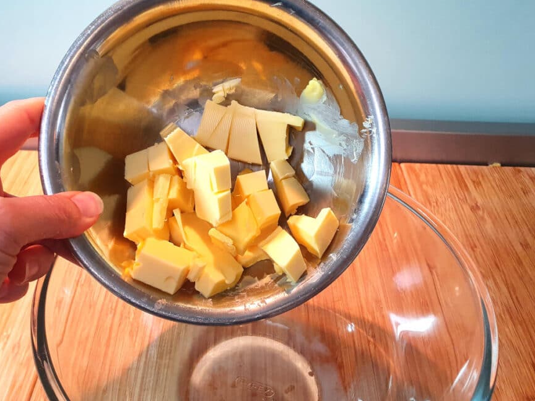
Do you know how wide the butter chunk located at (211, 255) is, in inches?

0.8 inches

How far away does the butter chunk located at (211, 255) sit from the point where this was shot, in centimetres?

28.6 centimetres

